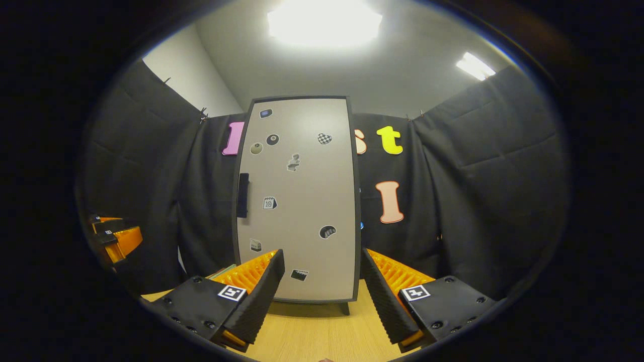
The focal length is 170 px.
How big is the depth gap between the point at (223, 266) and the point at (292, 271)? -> About 0.406 m.
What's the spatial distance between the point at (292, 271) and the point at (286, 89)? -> About 2.714 m.
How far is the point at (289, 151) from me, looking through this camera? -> About 0.469 m.
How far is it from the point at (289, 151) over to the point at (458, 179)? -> About 0.916 m.
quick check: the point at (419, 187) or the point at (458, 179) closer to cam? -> The point at (458, 179).
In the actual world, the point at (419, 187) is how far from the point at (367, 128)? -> About 0.595 m.
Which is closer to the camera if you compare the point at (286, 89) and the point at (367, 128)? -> The point at (367, 128).
